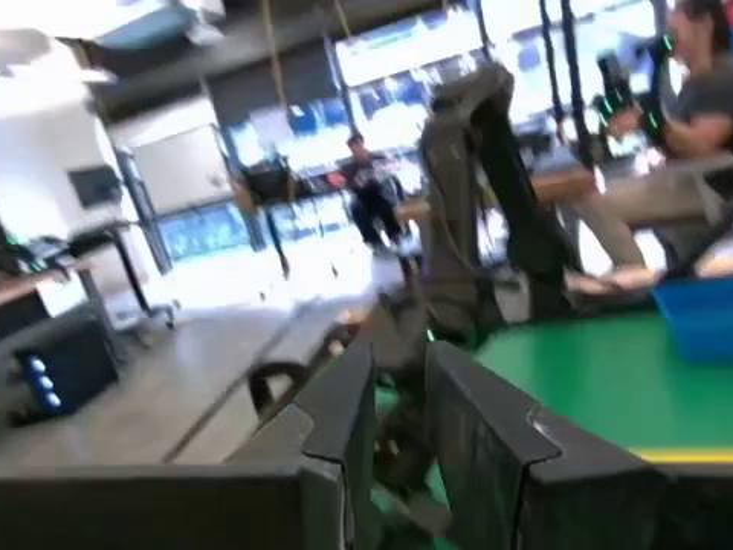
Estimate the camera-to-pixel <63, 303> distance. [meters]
3.23
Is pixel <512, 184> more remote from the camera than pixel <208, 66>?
nope
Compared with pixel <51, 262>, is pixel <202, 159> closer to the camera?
nope
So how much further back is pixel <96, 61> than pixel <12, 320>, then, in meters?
1.63
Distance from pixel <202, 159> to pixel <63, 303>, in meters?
1.93
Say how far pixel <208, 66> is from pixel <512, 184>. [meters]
4.42
